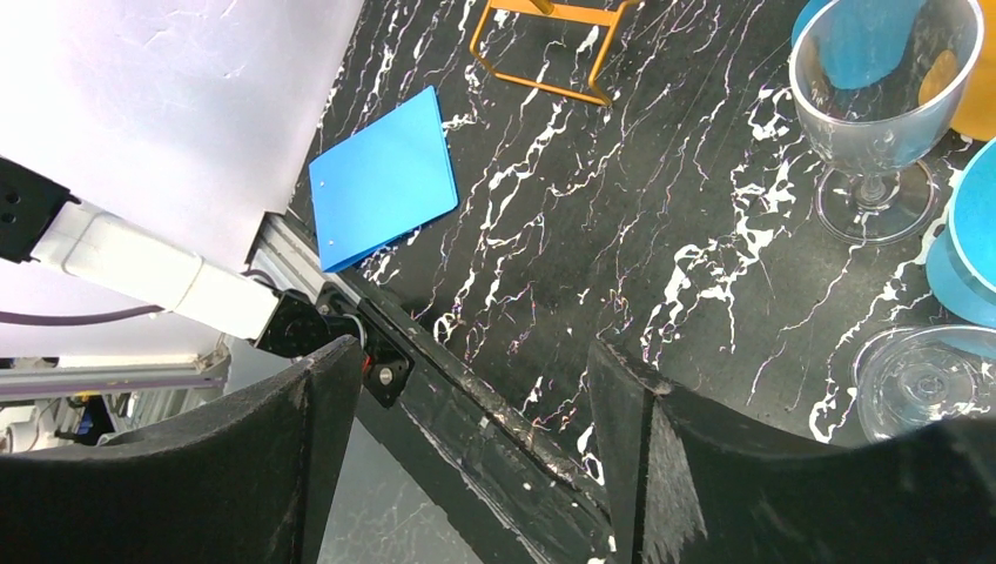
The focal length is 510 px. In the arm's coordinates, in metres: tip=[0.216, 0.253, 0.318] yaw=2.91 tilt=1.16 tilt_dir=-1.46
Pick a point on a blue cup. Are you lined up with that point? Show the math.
Blue cup: pixel (963, 252)
Where the gripper would land if lowered vertically: (727, 360)
Gap right in the picture ≈ 0.125 m
Gap up in the picture ≈ 0.036 m
Picture right, in the arm's axes = (cos(yaw), sin(yaw)) = (cos(2.91), sin(2.91)) = (-0.973, 0.230)
Picture up, in the arm's axes = (-sin(yaw), cos(yaw)) = (-0.230, -0.973)
Move = gap right · picture right + gap up · picture up = 0.125 · (-0.973, 0.230) + 0.036 · (-0.230, -0.973) = (-0.130, -0.006) m
Goal = tip + move = (0.216, 0.253) + (-0.130, -0.006) = (0.086, 0.247) m
Distance to move = √((-0.130)² + (-0.006)²) = 0.130 m
Lined up (within 0.02 m)? 0.130 ≥ 0.02, so no
